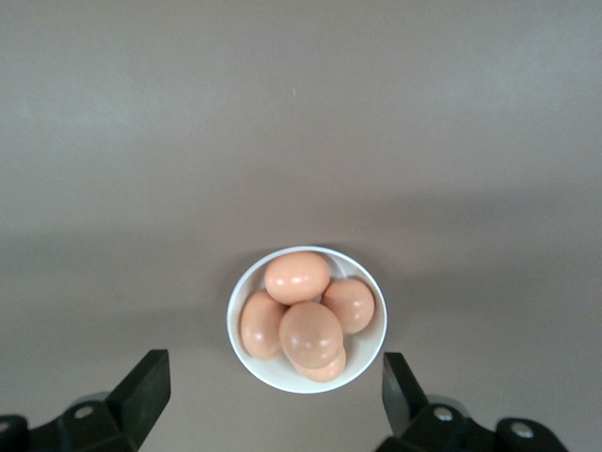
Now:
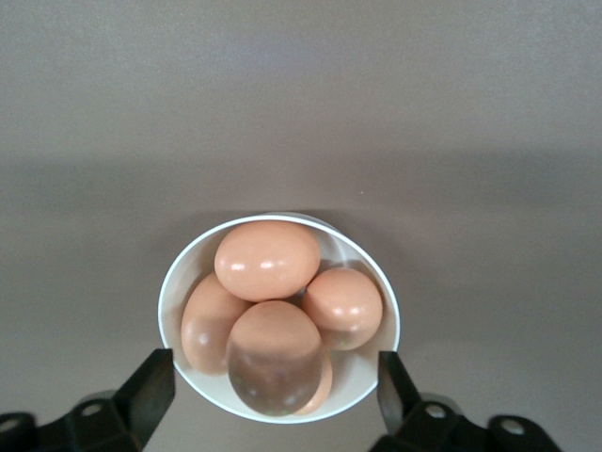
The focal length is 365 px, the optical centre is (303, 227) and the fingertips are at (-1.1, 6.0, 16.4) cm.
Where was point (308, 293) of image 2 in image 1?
[325, 296]
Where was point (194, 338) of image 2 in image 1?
[252, 336]
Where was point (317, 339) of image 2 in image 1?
[336, 321]
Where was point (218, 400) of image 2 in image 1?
[269, 380]
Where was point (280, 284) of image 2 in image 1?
[307, 292]
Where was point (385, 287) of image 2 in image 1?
[374, 288]
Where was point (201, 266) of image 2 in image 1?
[250, 287]
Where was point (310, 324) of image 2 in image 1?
[331, 314]
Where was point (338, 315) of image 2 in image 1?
[346, 308]
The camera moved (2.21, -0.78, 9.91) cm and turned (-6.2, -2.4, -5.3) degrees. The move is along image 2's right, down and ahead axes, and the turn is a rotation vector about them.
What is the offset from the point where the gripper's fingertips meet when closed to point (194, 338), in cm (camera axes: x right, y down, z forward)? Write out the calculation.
Same point in image 1: (252, 336)
Lens distortion: small
With the camera's turn undone = (252, 336) rotated by (6.2, 2.4, 5.3) degrees = (261, 289)
Disparity in x = 261 - 194 = 67 px
Pixels from centre = 261 - 303 = -42 px
Depth = (focal length · move right - pixels from centre · move ahead) / disparity = (365 · 2.21 - (-42) · 9.91) / 67 = (806.65 - (-416.22)) / 67 = 1222.87 / 67 = 18.3 cm
Right of the camera = (x - centre x) · depth / focal length = (194 - 303) · 18.3 / 365 = -5.5 cm
Down from the camera = (y - centre y) · depth / focal length = (338 - 227) · 18.3 / 365 = 5.6 cm
Offset = (right, down, depth) - fingertips = (-5.5, 5.6, 18.3) - (-1.1, 6.0, 16.4) = (-4.4, -0.4, 1.9) cm
Would the fingertips close on that exact spot? no
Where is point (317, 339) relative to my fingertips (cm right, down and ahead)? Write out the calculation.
Same point in image 1: (336, 321)
Lens distortion: small
With the camera's turn undone = (336, 321) rotated by (6.2, 2.4, 5.3) degrees = (344, 283)
Disparity in y = 283 - 339 = -56 px
Pixels from centre = 283 - 227 = 56 px
Depth = (focal length · move down - pixels from centre · move ahead) / disparity = (365 · (-0.78) - 56 · 9.91) / (-56) = (-284.7 - 554.96) / (-56) = -839.66 / (-56) = 15.0 cm
Right of the camera = (x - centre x) · depth / focal length = (317 - 303) · 15.0 / 365 = 0.6 cm
Down from the camera = (y - centre y) · depth / focal length = (339 - 227) · 15.0 / 365 = 4.6 cm
Offset = (right, down, depth) - fingertips = (0.6, 4.6, 15.0) - (-1.1, 6.0, 16.4) = (1.7, -1.4, -1.4) cm
Would the fingertips close on that exact spot? maybe
